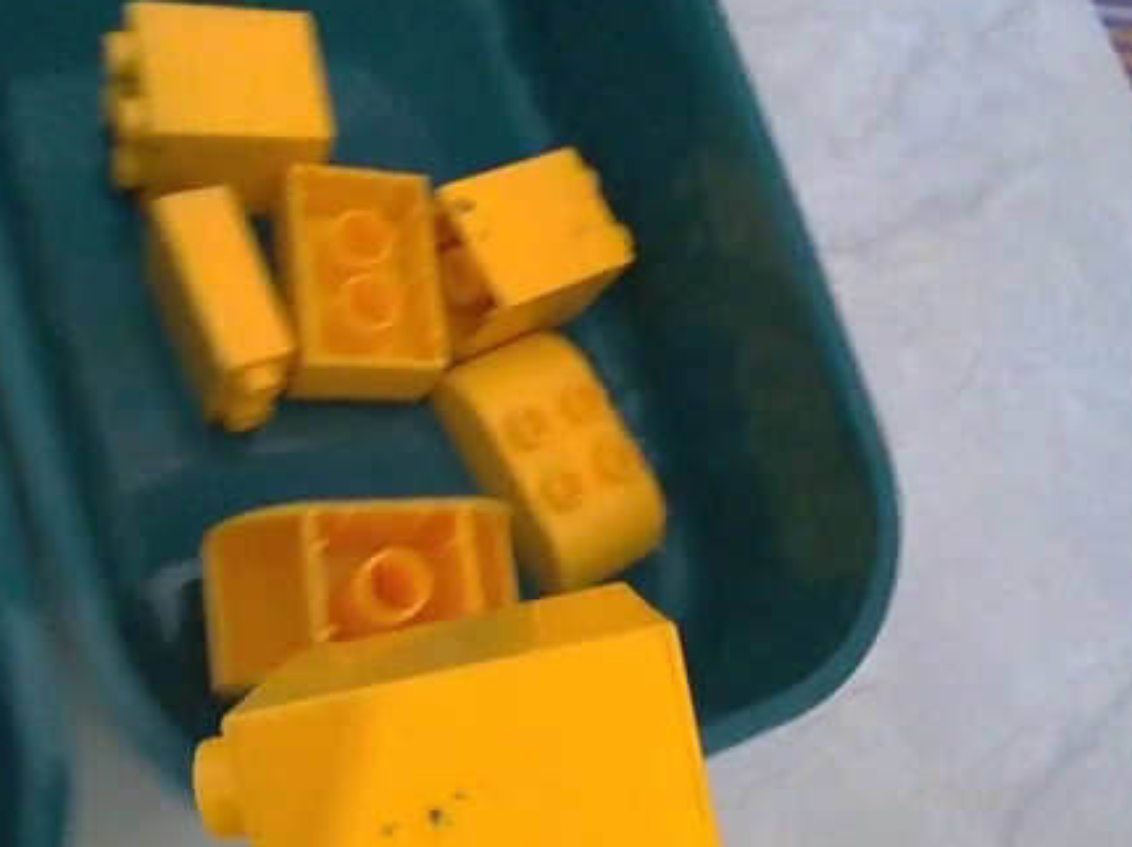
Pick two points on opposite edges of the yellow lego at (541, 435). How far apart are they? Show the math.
Actual span ≈ 5.9 cm
Opposite edges: (495, 354), (618, 571)
Apparent span = √((618 - 495)² + (571 - 354)²) = 249 px
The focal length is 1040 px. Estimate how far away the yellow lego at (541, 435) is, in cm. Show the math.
Depth = focal length × actual span / apparent span = 1040 × 5.9 / 249 = 24.6 cm
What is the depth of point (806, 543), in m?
0.229
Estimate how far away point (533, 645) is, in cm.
8.6
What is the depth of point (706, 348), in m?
0.249
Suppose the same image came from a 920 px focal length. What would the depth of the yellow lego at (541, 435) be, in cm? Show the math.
Depth = focal length × actual span / apparent span = 920 × 5.9 / 249 = 21.8 cm
